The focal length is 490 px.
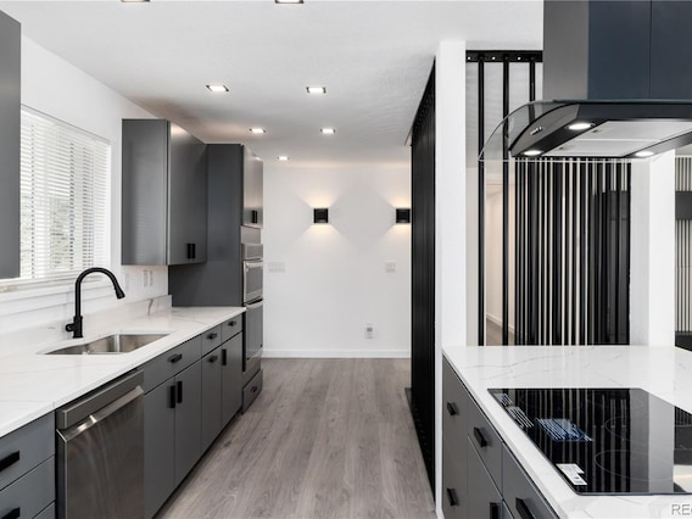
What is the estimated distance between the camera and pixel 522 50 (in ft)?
8.63

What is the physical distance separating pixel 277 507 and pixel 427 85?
2683 millimetres

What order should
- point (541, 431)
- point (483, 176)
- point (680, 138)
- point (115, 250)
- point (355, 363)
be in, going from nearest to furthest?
1. point (541, 431)
2. point (680, 138)
3. point (483, 176)
4. point (115, 250)
5. point (355, 363)

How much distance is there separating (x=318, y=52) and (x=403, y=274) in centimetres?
392

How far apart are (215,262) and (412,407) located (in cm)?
210

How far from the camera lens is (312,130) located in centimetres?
448

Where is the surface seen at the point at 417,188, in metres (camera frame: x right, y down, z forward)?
(0.59, -0.59, 4.07)

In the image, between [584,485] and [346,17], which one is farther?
[346,17]

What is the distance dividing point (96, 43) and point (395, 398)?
3.61 metres

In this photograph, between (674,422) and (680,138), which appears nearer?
(674,422)

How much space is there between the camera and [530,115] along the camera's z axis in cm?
137

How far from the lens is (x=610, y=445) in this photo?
118 cm

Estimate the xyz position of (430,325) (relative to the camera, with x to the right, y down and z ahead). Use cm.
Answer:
(52, 41, 301)

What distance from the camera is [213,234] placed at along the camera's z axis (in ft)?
13.8

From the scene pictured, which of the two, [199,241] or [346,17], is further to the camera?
[199,241]

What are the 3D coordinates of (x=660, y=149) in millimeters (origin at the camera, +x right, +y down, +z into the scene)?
(1133, -397, 1743)

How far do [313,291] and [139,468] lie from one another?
13.7 ft

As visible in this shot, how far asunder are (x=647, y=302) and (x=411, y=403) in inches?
92.5

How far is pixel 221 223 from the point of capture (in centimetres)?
420

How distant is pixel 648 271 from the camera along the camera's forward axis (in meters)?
2.48

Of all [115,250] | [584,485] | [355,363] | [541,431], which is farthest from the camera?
[355,363]

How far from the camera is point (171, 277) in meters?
4.28

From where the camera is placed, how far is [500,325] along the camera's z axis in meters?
8.48
